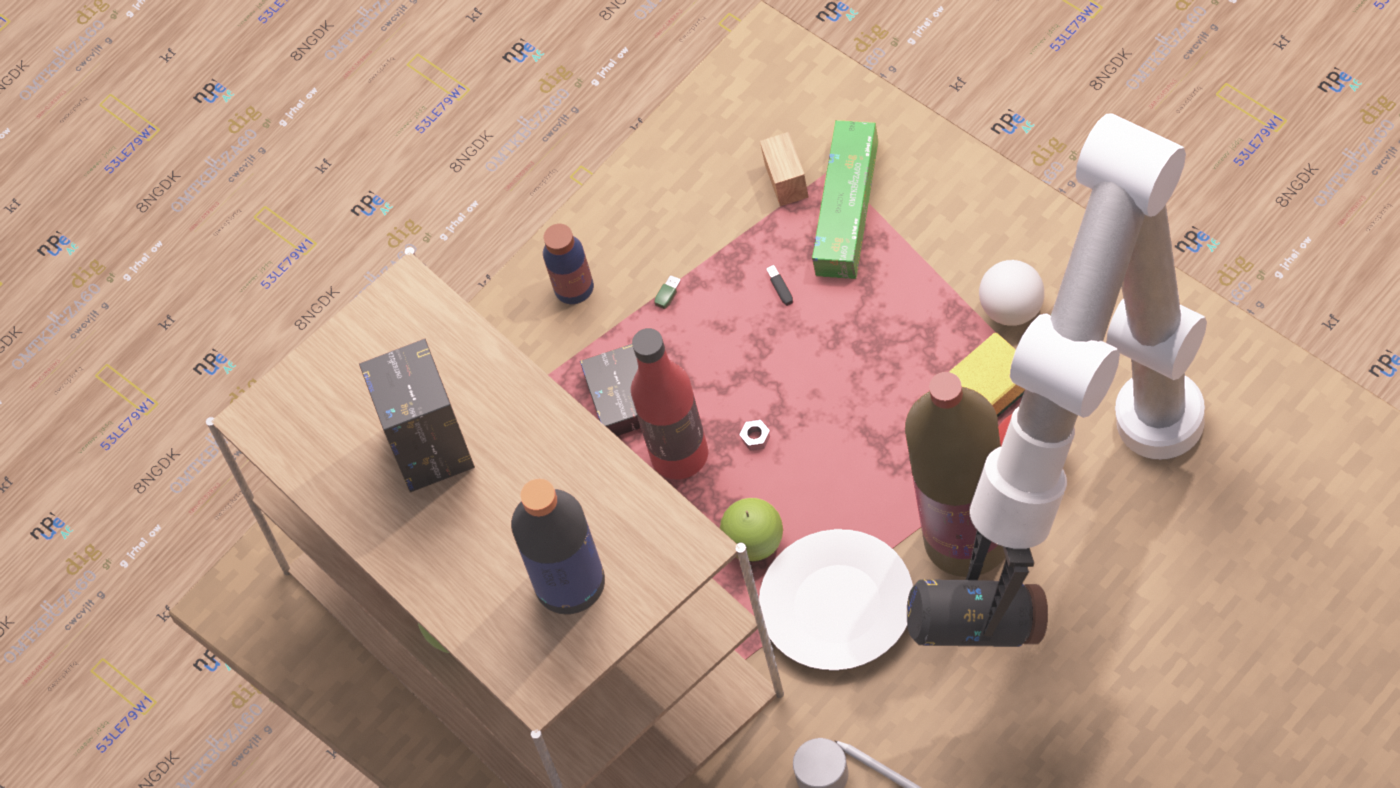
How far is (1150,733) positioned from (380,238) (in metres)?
1.52

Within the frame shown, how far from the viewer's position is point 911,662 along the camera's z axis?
3634 millimetres

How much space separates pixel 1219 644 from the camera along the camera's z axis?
3.60 meters

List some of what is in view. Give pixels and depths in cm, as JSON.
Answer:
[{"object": "jar", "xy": [968, 613], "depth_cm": 343.9}]

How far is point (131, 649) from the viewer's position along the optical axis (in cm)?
448.2

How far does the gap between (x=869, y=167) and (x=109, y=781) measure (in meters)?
1.24

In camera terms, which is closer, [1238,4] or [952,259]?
[952,259]

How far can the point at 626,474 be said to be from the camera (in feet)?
11.18

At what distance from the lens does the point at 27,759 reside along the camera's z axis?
14.527ft

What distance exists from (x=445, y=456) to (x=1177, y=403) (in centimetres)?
75.0

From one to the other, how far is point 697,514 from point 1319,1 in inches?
65.49

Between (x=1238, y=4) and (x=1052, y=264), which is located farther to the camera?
(x=1238, y=4)

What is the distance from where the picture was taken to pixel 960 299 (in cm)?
382.3

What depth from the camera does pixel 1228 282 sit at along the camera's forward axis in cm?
453.1

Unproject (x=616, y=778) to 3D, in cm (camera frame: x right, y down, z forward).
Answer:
(-8.1, 37.4, 360.6)

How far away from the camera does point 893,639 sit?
3.63 meters

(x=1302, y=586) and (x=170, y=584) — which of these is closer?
(x=1302, y=586)

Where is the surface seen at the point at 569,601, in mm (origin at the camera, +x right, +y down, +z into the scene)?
(-117, 186, 3324)
